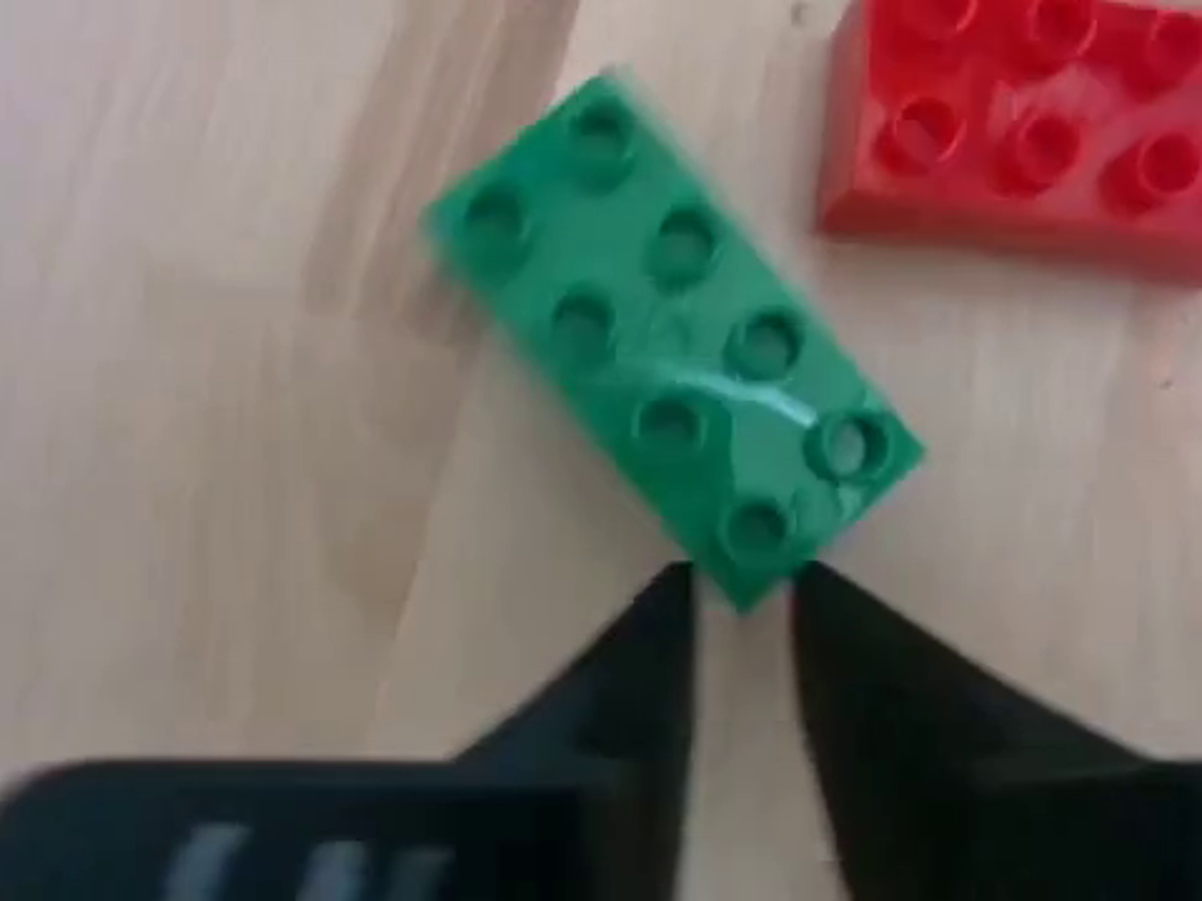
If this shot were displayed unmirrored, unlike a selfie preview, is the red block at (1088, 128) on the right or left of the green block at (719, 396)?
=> right
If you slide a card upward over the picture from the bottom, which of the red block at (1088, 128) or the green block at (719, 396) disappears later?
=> the red block
